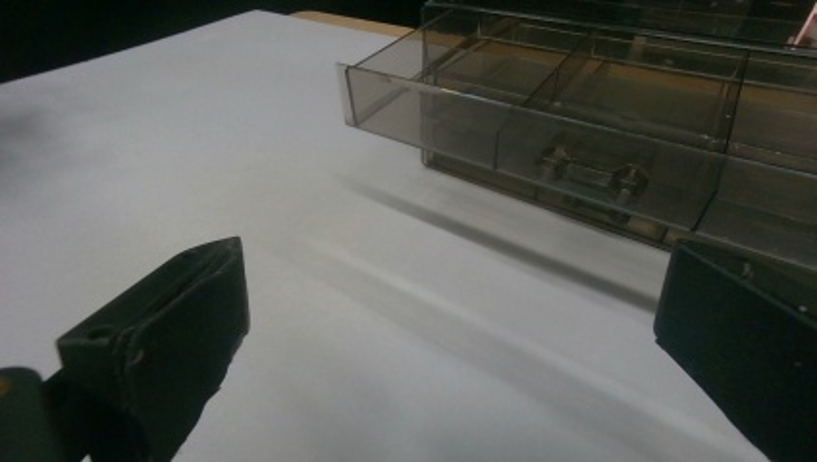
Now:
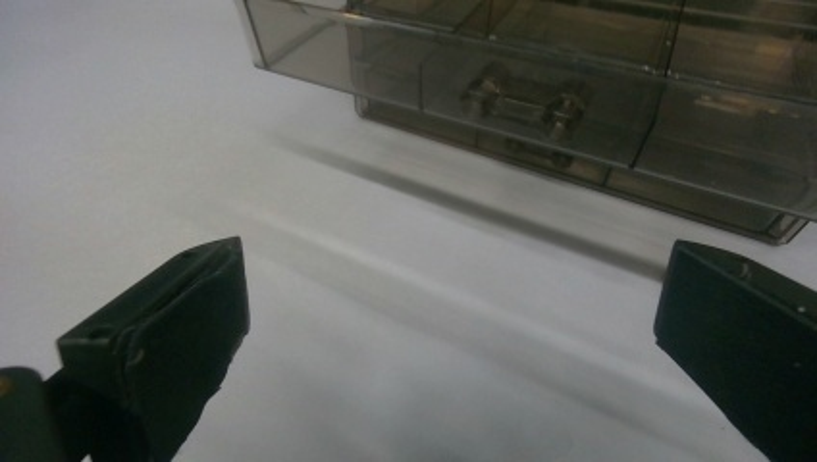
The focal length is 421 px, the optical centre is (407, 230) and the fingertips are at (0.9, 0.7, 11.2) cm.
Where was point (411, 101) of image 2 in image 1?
[485, 160]
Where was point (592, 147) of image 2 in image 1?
[653, 209]
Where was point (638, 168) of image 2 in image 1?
[700, 232]
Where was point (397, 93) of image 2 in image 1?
[471, 152]
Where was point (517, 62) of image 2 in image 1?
[587, 134]
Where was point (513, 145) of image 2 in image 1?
[572, 200]
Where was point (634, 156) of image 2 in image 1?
[696, 221]
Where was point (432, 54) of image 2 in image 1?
[507, 123]
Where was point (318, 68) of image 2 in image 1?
[397, 126]
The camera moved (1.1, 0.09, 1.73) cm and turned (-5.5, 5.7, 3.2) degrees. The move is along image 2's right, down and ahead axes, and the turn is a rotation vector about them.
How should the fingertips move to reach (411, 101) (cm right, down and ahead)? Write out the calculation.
Same point in image 1: (485, 160)
Lens distortion: small
Without the rotation = (485, 160) rotated by (5.5, -5.7, -3.2) degrees = (438, 116)
Shift in x = 438 − 411 = 27 px
Pixels from centre = 438 − 407 = 31 px
Depth = (focal length × move right − pixels from centre × move ahead) ÷ shift = (421 × 1.1 − 31 × 1.73) ÷ 27 = (463.1 − 53.63) ÷ 27 = 409.47 ÷ 27 = 15.2 cm
Right of the camera = (x − centre x) × depth ÷ focal length = (411 − 407) × 15.2 ÷ 421 = 0.1 cm
Down from the camera = (y − centre y) × depth ÷ focal length = (101 − 230) × 15.2 ÷ 421 = -4.7 cm
Offset = (right, down, depth) − fingertips = (0.1, -4.7, 15.2) − (0.9, 0.7, 11.2) = (-0.8, -5.4, 4.0) cm
If I closed now, would that point be between the fingertips? no
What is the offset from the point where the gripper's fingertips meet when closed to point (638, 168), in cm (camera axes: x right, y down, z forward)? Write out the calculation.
Same point in image 1: (700, 232)
Lens distortion: small
Without the rotation = (700, 232) rotated by (5.5, -5.7, -3.2) degrees = (642, 178)
Shift in y = 178 − 168 = 10 px
Pixels from centre = 178 − 230 = -52 px
Depth = (focal length × move down − pixels from centre × move ahead) ÷ shift = (421 × 0.09 − (-52) × 1.73) ÷ 10 = (37.89 − (-89.96)) ÷ 10 = 127.85 ÷ 10 = 12.8 cm
Right of the camera = (x − centre x) × depth ÷ focal length = (638 − 407) × 12.8 ÷ 421 = 7.0 cm
Down from the camera = (y − centre y) × depth ÷ focal length = (168 − 230) × 12.8 ÷ 421 = -1.9 cm
Offset = (right, down, depth) − fingertips = (7.0, -1.9, 12.8) − (0.9, 0.7, 11.2) = (6.1, -2.6, 1.6) cm
If I closed now, would that point be between the fingertips? no
